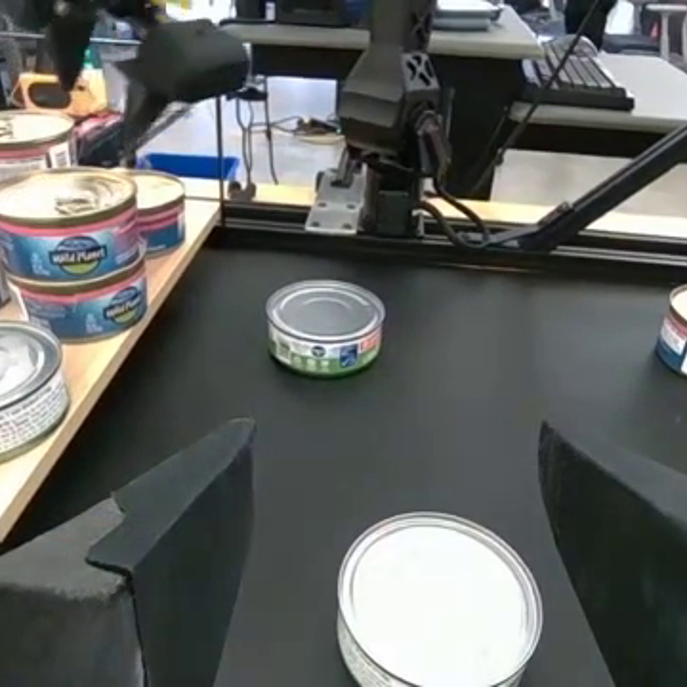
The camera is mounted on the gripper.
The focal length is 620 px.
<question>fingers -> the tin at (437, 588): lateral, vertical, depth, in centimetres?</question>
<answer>3.2 right; 13.1 down; 11.7 forward</answer>
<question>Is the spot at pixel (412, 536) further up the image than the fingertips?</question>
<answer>no</answer>
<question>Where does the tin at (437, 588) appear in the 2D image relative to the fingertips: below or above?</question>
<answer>below</answer>
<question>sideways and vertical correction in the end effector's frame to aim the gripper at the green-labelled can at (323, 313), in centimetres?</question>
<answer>2.3 left; 7.3 down</answer>
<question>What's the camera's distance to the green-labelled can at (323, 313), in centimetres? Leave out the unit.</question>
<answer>44.8</answer>
